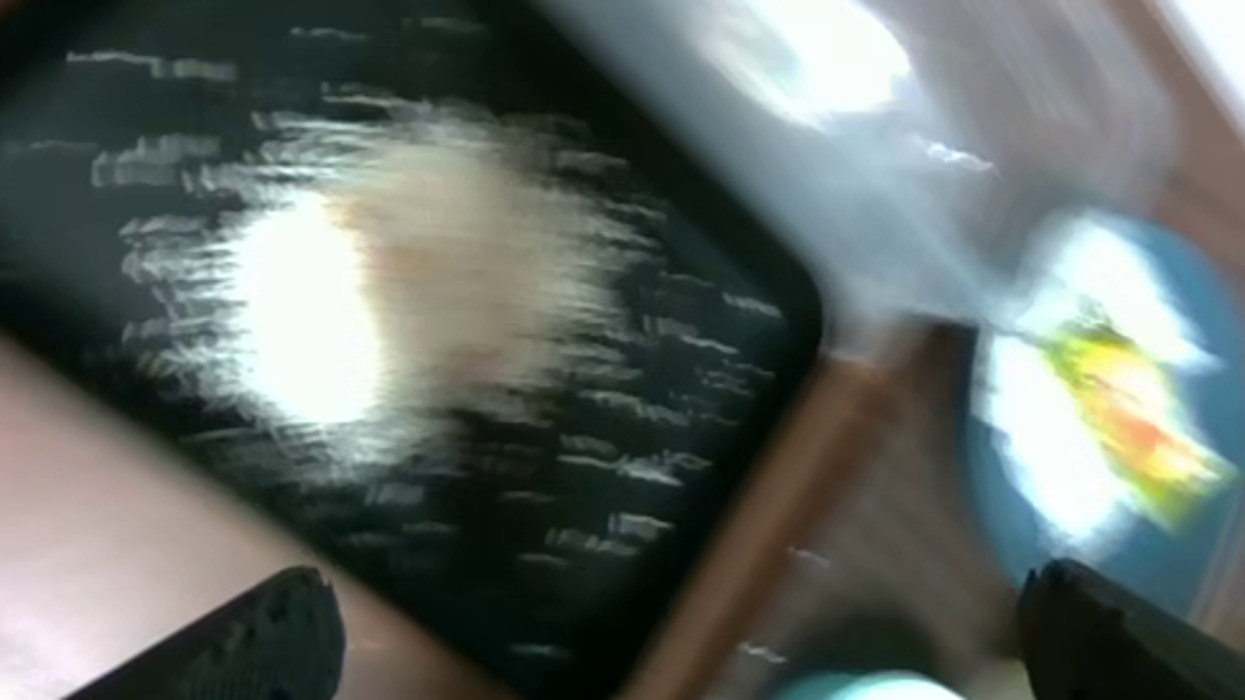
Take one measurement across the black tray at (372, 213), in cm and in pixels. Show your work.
Physical size: about 19.6 cm
Edge pixels: (198, 465), (521, 1)
Size in pixels = sqrt((521 - 198)^2 + (465 - 1)^2) = 565 px
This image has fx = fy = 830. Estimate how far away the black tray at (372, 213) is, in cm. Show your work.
Depth = focal length * physical size / size in pixels = 830 * 19.6 / 565 = 28.8 cm
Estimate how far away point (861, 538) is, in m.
0.36
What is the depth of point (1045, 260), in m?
0.42
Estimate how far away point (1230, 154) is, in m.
0.51
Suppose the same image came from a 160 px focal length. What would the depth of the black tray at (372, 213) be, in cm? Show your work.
Depth = focal length * physical size / size in pixels = 160 * 19.6 / 565 = 5.6 cm
